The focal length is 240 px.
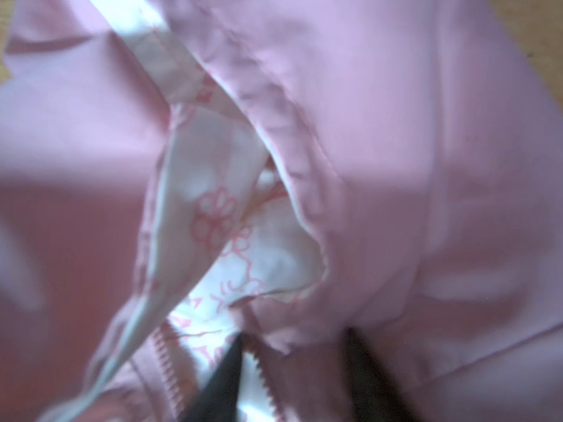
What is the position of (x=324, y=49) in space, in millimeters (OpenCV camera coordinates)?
(17, -58, 89)

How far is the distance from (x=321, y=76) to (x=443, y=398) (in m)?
0.124

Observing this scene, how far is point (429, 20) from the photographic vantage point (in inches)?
3.59

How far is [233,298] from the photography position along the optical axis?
9.8cm

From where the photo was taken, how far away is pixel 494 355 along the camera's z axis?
86 mm

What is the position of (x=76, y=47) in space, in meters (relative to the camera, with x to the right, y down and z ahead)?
(-0.080, -0.060, 0.096)

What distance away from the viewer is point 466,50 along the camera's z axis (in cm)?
9.2

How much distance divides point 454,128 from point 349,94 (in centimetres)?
4.4

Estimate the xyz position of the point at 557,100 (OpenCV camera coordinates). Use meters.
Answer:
(0.109, -0.041, 0.088)

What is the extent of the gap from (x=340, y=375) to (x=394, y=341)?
2.5 centimetres

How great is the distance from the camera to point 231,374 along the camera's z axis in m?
0.074

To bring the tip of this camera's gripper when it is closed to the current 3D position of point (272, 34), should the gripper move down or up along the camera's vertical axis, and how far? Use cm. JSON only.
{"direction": "up", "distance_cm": 11.2}

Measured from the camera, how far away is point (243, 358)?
0.084 meters

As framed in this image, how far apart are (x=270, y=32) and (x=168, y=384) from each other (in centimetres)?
14.2

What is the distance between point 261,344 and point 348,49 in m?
0.111

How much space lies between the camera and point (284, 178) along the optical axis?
0.296 ft

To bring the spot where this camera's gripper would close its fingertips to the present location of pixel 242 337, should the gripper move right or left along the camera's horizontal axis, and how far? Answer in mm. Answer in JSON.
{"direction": "left", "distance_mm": 17}

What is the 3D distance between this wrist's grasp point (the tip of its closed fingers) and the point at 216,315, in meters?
0.032

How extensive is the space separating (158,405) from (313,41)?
0.388 feet

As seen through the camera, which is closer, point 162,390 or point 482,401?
point 482,401

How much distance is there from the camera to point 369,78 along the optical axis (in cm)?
9.0

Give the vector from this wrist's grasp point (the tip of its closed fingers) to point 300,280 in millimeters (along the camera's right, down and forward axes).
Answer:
(5, -23, 1)

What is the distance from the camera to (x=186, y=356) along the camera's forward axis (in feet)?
0.349
